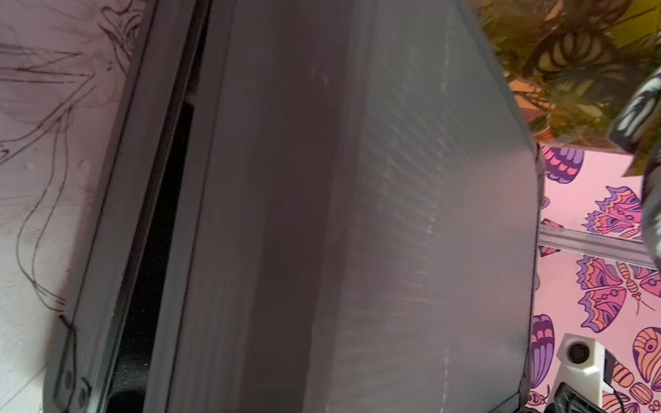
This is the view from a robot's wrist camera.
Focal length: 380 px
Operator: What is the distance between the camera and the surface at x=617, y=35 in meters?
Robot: 0.248 metres
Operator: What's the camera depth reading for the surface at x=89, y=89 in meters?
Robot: 0.158 metres
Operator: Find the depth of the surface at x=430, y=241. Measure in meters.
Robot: 0.157 metres
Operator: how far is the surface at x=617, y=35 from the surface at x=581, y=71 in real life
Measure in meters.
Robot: 0.026 metres
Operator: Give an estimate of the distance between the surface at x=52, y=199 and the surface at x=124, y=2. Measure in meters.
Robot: 0.080 metres
